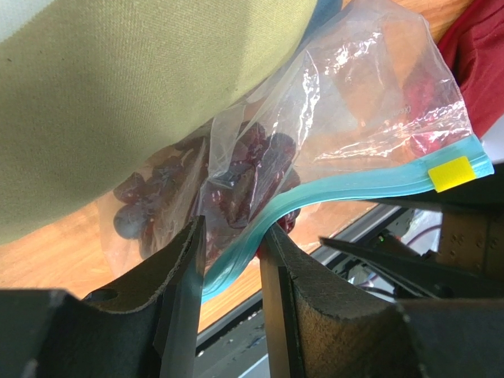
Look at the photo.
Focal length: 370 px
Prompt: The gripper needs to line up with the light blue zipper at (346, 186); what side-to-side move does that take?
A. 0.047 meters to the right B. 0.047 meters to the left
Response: A. 0.047 meters to the right

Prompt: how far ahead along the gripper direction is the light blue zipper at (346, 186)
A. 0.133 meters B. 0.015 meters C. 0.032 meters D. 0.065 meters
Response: B. 0.015 meters

